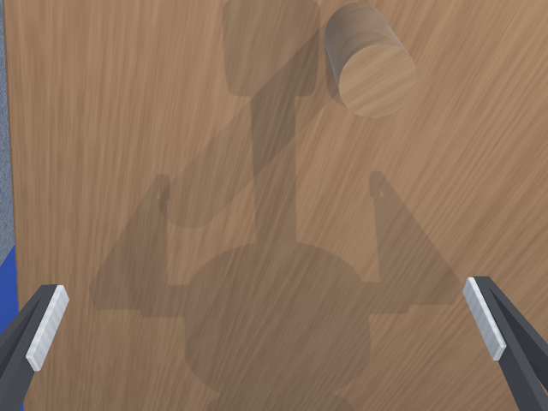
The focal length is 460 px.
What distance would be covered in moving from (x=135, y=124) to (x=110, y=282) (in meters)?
0.13

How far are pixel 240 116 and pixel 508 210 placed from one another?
0.566 feet

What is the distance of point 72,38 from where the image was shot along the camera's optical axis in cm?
21.8

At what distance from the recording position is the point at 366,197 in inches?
10.88

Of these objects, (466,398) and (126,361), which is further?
(466,398)

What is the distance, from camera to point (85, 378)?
38.8 cm

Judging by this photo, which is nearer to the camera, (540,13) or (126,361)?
(540,13)

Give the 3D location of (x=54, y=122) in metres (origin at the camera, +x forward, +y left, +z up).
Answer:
(0.245, 0.116, 0.044)

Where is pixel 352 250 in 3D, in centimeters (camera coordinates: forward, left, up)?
(30.2, -5.1, -2.9)

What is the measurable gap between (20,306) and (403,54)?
0.31 meters

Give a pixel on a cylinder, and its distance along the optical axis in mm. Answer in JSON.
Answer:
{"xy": [368, 61], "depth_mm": 169}

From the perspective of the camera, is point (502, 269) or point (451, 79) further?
point (502, 269)

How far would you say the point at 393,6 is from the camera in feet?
0.69

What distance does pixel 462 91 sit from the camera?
0.775ft

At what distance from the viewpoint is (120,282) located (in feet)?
1.04

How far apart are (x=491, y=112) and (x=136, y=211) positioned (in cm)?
20.8

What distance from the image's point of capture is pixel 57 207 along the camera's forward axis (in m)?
0.28

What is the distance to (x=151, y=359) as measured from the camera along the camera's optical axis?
0.37 meters
